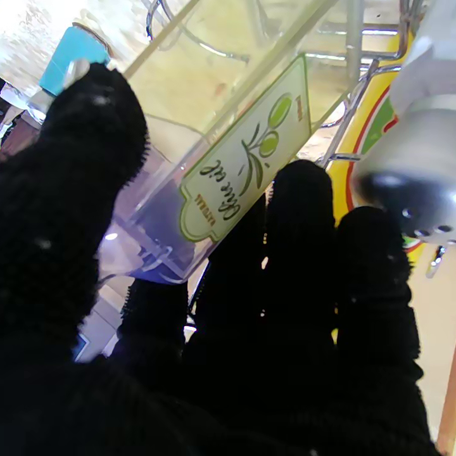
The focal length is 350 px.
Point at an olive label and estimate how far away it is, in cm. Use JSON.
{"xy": [238, 159], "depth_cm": 10.5}
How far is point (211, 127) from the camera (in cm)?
9.8
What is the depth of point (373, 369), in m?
0.097
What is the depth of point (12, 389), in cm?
5.0
